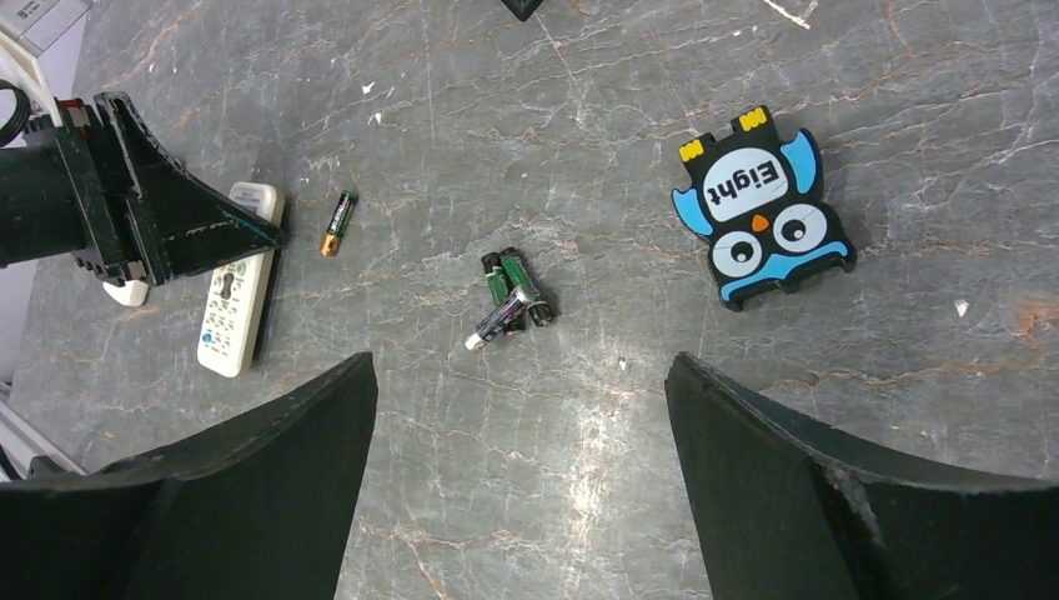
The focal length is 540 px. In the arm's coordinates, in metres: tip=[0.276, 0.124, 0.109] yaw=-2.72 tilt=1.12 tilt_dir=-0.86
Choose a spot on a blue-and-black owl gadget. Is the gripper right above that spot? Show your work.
Blue-and-black owl gadget: at (752, 206)
Going straight down, the gripper lands at: (640, 369)
Offset right in the picture ≈ 0.052 m
Offset up in the picture ≈ 0.060 m
Picture right, in the arm's axes = (cos(yaw), sin(yaw)) = (cos(-2.72), sin(-2.72)) = (-0.912, -0.409)
Picture up, in the arm's axes = (-sin(yaw), cos(yaw)) = (0.409, -0.912)
Move = offset right × picture right + offset up × picture up = 0.052 × (-0.912, -0.409) + 0.060 × (0.409, -0.912) = (-0.023, -0.076) m
New position = tip + move = (0.276, 0.124) + (-0.023, -0.076) = (0.253, 0.048) m
Distance to move = √((-0.023)² + (-0.076)²) = 0.079 m
Lined up (within 0.02 m)? 0.079 ≥ 0.02, so no
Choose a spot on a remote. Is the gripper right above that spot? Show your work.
Remote: at (226, 336)
Going straight down, the gripper lands at: (640, 369)
Offset right in the picture ≈ -0.280 m
Offset up in the picture ≈ 0.025 m
Picture right, in the arm's axes = (cos(yaw), sin(yaw)) = (cos(-2.72), sin(-2.72)) = (-0.912, -0.409)
Picture up, in the arm's axes = (-sin(yaw), cos(yaw)) = (0.409, -0.912)
Move = offset right × picture right + offset up × picture up = -0.280 × (-0.912, -0.409) + 0.025 × (0.409, -0.912) = (0.266, 0.092) m
New position = tip + move = (0.276, 0.124) + (0.266, 0.092) = (0.542, 0.216) m
Distance to move = √(0.266² + 0.092²) = 0.281 m
Lined up (within 0.02 m)? 0.281 ≥ 0.02, so no
